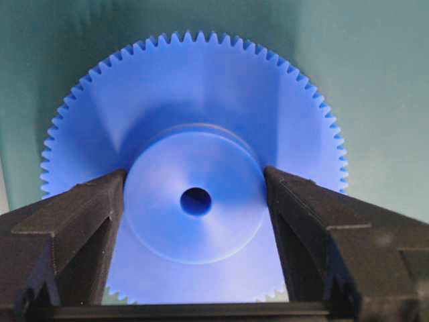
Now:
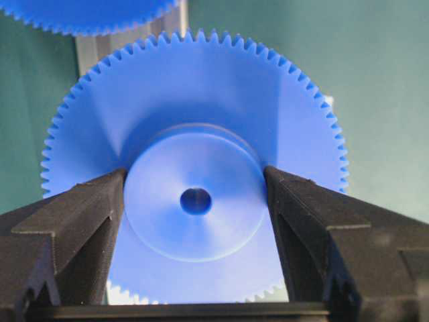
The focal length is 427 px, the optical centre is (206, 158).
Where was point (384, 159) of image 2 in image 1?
hidden
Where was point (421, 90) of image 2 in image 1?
[348, 138]
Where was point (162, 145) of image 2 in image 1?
moved
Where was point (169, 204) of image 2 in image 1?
moved
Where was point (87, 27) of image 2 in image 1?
out of view
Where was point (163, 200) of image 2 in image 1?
moved
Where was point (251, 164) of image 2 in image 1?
moved
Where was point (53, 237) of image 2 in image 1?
on the gripper
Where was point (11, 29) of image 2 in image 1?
out of view
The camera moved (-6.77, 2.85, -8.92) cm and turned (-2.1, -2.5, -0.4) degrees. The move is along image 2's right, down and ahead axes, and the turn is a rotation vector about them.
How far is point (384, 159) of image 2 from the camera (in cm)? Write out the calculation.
Match in image 1: hidden, so can't triangulate
Depth by eye ≈ 28.8 cm
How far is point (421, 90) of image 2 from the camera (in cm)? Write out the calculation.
Match in image 1: (348, 138)
Lens distortion: small
Corrected for the turn = (348, 138) rotated by (2.1, 2.5, 0.4) degrees = (370, 123)
Shift in x = 370 − 421 = -51 px
Pixels from centre = 370 − 206 = 164 px
Depth = (focal length × move right − pixels from centre × move ahead) / shift = (427 × (-6.77) − 164 × (-8.92)) / (-51) = (-2890.79 − (-1462.88)) / (-51) = -1427.91 / (-51) = 28.0 cm
